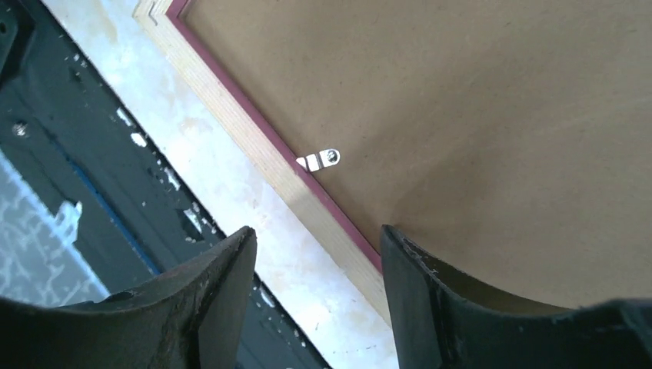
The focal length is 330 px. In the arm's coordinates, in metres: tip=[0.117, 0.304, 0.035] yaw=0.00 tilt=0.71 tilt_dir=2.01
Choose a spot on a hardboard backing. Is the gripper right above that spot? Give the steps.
Hardboard backing: pixel (476, 101)
Where the gripper would land: (323, 226)
Error right in the picture ≈ 0.061 m
Error up in the picture ≈ 0.057 m
Picture right, in the arm's axes = (cos(yaw), sin(yaw)) = (cos(0.00), sin(0.00)) = (1.000, 0.000)
Picture up, in the arm's axes = (-sin(yaw), cos(yaw)) = (0.000, 1.000)
Move = error right × picture right + error up × picture up = 0.061 × (1.000, 0.000) + 0.057 × (0.000, 1.000) = (0.061, 0.057) m
Goal = tip + move = (0.117, 0.304) + (0.061, 0.057) = (0.178, 0.361) m
Distance to move = √(0.061² + 0.057²) = 0.083 m
Lined up (within 0.02 m)? 0.083 ≥ 0.02, so no
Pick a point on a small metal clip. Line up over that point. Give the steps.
Small metal clip: pixel (324, 159)
Where the gripper would land: (323, 226)
Error right in the picture ≈ -0.004 m
Error up in the picture ≈ 0.029 m
Picture right, in the arm's axes = (cos(yaw), sin(yaw)) = (cos(0.00), sin(0.00)) = (1.000, 0.000)
Picture up, in the arm's axes = (-sin(yaw), cos(yaw)) = (0.000, 1.000)
Move = error right × picture right + error up × picture up = -0.004 × (1.000, 0.000) + 0.029 × (0.000, 1.000) = (-0.004, 0.029) m
Goal = tip + move = (0.117, 0.304) + (-0.004, 0.029) = (0.113, 0.333) m
Distance to move = √((-0.004)² + 0.029²) = 0.029 m
Lined up to begin with (within 0.02 m)? 0.029 ≥ 0.02, so no
